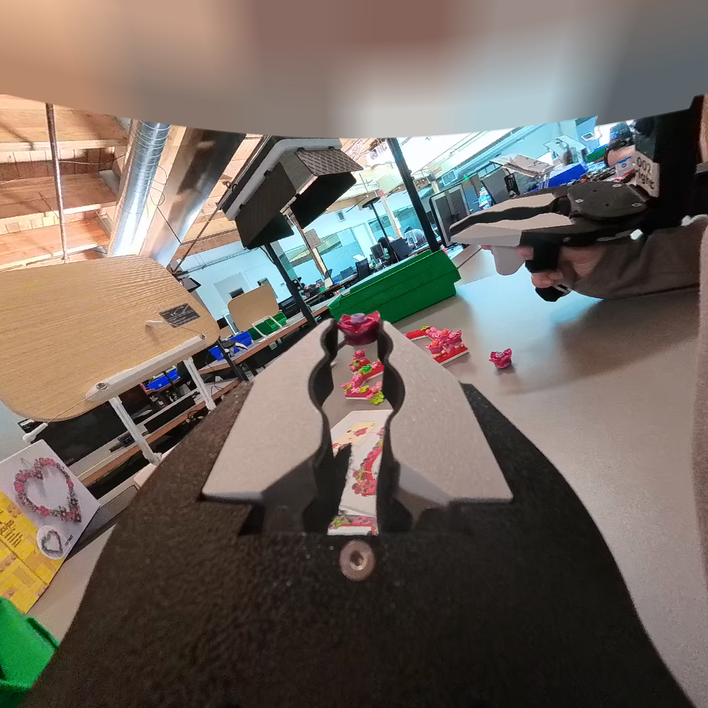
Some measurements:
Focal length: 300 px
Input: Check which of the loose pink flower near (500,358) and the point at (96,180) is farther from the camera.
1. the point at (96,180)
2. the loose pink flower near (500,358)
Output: 1. the point at (96,180)
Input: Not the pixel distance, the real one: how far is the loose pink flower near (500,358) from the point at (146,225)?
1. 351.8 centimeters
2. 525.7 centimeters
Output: 2. 525.7 centimeters
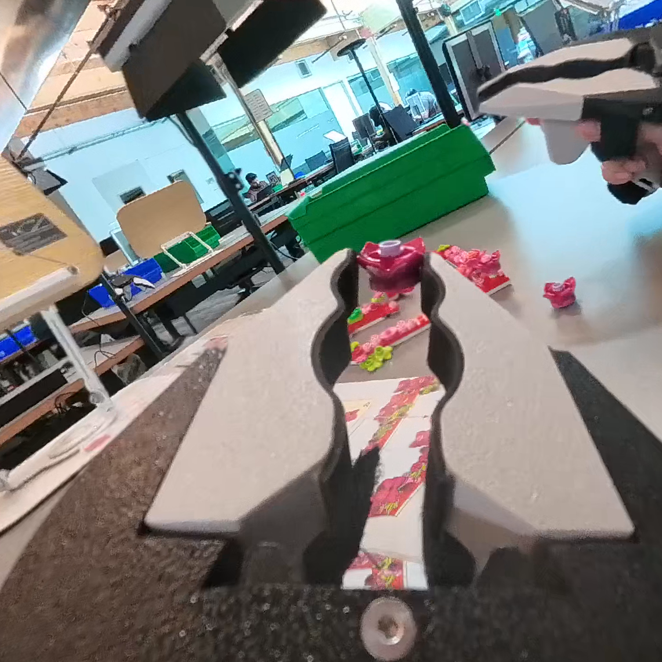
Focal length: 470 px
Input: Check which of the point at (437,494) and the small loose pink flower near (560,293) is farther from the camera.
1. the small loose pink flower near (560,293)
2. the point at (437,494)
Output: 1. the small loose pink flower near (560,293)
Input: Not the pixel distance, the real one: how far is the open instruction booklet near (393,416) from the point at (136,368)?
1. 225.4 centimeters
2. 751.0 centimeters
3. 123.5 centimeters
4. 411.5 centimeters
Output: 1. 225.4 centimeters
